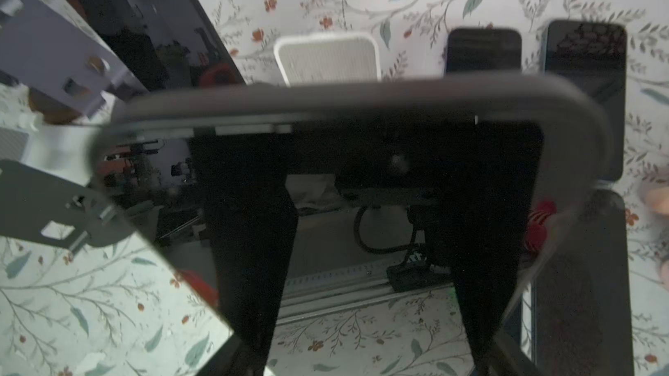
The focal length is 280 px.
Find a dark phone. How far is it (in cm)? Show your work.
Position in the image: (582, 345)
Edges: (532, 295), (629, 290)
Span in the image = √((629 − 532)² + (295 − 290)²) = 97 px
True span ≈ 7.4 cm
Depth = focal length × true span / span in the image = 280 × 7.4 / 97 = 21.4 cm
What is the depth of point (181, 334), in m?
0.259
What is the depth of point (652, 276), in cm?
22.7
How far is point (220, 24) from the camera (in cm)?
32.6
